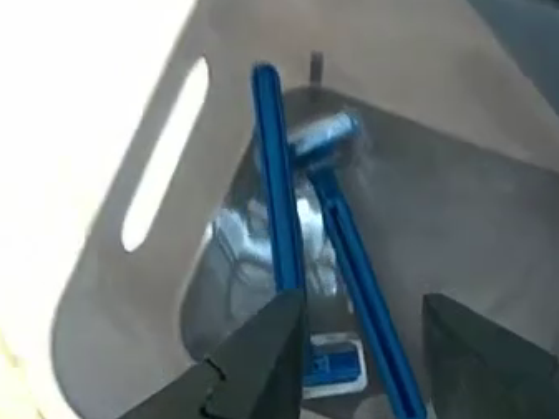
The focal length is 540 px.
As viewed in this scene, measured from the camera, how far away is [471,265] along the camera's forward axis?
0.675 ft

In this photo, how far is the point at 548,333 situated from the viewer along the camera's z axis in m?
0.200

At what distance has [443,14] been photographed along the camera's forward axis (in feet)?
0.512

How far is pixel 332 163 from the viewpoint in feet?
0.693

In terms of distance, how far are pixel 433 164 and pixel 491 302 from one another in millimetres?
59

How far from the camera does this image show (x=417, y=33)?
0.556 feet

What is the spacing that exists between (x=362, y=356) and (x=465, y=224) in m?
0.066

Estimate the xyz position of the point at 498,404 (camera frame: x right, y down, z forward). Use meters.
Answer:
(0.029, 0.026, 0.069)

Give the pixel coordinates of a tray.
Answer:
[138, 275]

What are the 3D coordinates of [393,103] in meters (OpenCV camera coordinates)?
(0.047, -0.043, 0.217)

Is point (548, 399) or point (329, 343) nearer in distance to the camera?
point (548, 399)

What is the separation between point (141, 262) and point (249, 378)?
0.149 meters

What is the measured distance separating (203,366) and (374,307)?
0.421 ft

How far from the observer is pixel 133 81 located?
224 mm

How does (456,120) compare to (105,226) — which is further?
(456,120)

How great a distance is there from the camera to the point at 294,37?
0.610 feet

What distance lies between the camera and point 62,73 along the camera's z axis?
22.5cm
